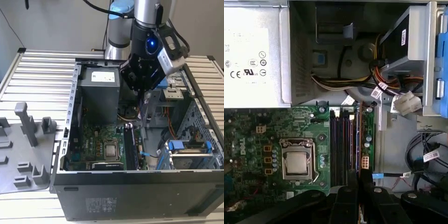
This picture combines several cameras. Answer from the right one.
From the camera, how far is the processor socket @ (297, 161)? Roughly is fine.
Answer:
31 centimetres
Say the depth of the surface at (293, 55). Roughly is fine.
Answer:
17 centimetres
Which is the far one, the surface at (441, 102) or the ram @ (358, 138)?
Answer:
the ram @ (358, 138)
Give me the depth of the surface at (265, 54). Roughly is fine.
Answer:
16 centimetres
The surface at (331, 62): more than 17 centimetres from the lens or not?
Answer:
yes
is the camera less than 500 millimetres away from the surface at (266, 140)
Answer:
yes
